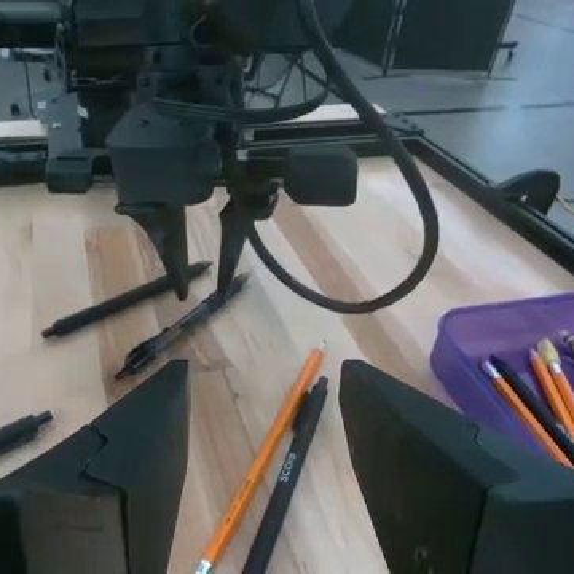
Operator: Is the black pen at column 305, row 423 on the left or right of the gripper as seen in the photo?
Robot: The answer is right.
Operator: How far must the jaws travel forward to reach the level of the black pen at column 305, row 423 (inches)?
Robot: 6.2 in in the pointing direction.
